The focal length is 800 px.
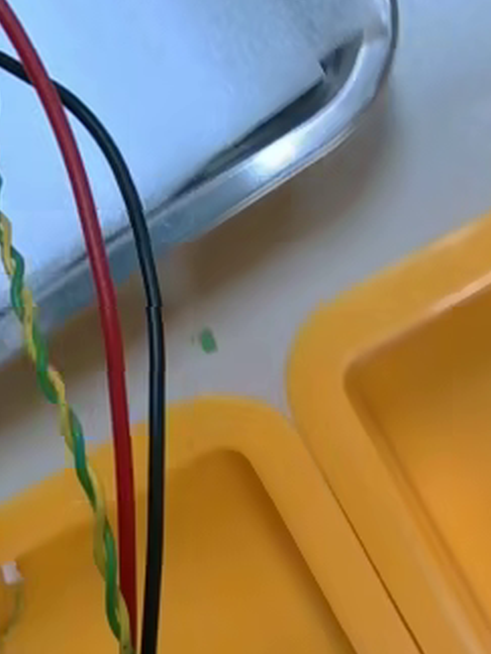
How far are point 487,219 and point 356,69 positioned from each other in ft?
0.210

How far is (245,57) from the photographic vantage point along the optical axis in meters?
0.274

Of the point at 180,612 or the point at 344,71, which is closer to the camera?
the point at 344,71

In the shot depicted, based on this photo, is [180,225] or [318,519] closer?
[318,519]

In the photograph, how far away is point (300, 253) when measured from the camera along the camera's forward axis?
280 millimetres

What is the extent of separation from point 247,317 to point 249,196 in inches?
1.96

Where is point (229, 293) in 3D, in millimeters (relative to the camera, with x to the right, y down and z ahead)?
(-6, -11, 282)

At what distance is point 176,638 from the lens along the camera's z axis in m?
0.280

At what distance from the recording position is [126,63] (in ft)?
0.907

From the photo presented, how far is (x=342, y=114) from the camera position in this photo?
244 millimetres

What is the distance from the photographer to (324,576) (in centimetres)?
21.3

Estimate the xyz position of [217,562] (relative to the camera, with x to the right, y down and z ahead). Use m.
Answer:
(-0.010, 0.084, 0.279)

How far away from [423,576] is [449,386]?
0.080 metres

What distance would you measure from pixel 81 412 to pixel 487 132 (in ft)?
0.538

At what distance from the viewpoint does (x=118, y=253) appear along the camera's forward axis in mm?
252

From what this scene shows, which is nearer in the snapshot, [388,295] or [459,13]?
[388,295]

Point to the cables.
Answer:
(112,338)

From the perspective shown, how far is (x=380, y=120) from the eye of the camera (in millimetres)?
278
